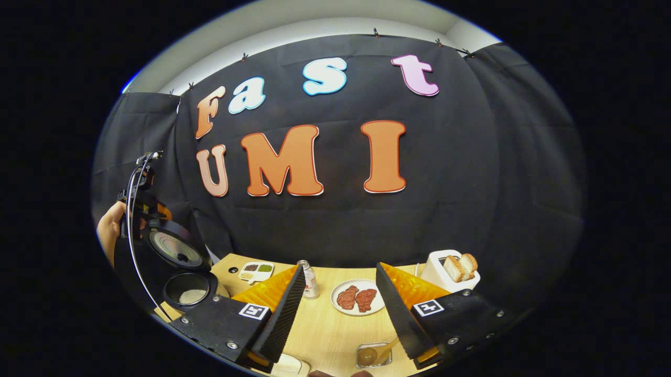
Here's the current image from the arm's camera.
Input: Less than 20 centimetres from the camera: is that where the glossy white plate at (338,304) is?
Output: no
